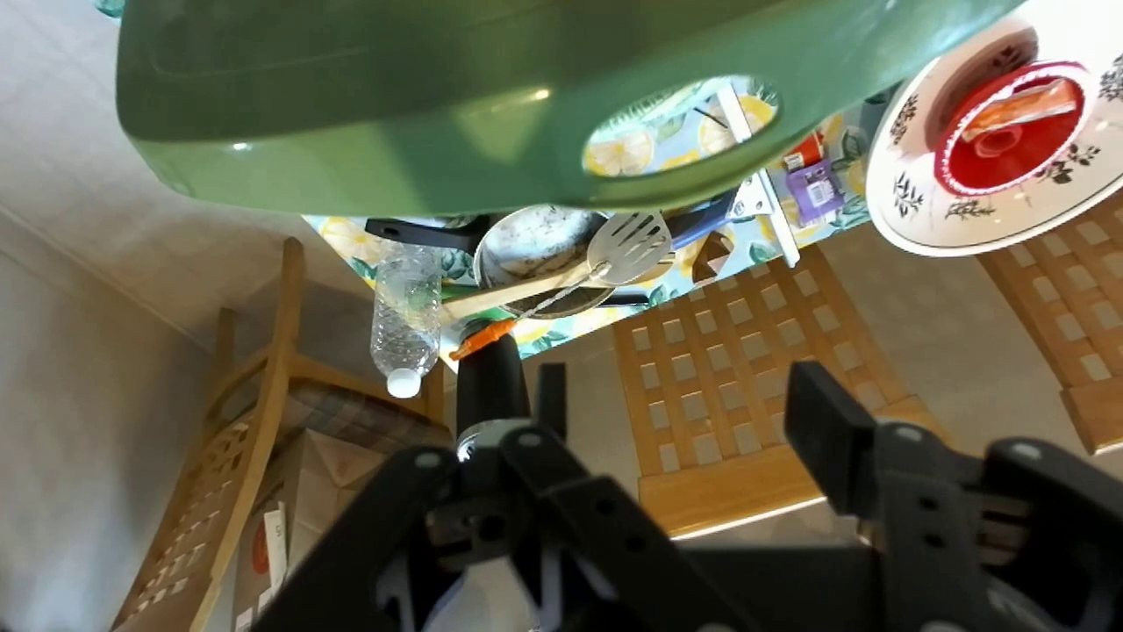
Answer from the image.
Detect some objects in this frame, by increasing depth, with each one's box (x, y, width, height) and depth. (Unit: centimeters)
1. green plastic container: [118, 0, 903, 217]; 13.2 cm
2. clear plastic bottle: [370, 244, 71, 155]; 64.2 cm
3. slotted spatula: [441, 214, 228, 109]; 65.5 cm
4. slotted spatula: [450, 213, 221, 148]; 65.9 cm
5. purple box: [786, 160, 58, 66]; 68.8 cm
6. frying pan: [366, 205, 246, 115]; 70.7 cm
7. wooden spoon: [441, 257, 149, 67]; 71.2 cm
8. white patterned bowl: [866, 0, 257, 257]; 71.4 cm
9. wooden chair: [978, 194, 145, 261]; 97.5 cm
10. wooden chair: [614, 247, 333, 289]; 100.1 cm
11. wooden chair: [112, 238, 338, 394]; 107.5 cm
12. cardboard box: [233, 431, 153, 201]; 135.1 cm

